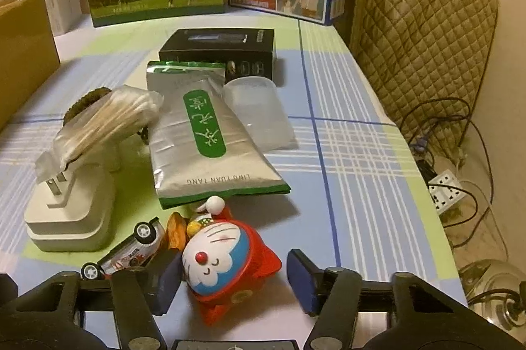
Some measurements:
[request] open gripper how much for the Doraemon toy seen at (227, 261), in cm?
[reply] 3.7
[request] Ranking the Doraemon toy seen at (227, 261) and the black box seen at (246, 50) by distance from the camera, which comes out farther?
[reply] black box
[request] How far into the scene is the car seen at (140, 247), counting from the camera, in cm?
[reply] 16.6
